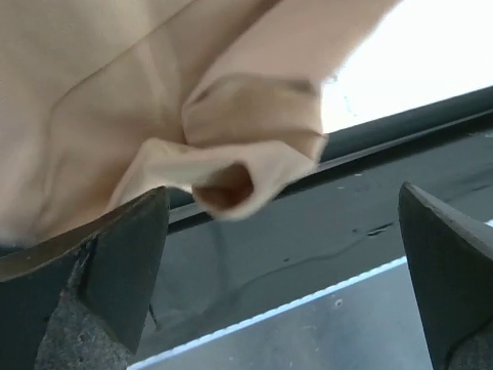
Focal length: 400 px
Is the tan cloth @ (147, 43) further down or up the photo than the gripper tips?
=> up
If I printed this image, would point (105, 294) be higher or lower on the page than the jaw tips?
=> lower
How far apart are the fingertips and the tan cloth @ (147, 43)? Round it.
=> 10 centimetres
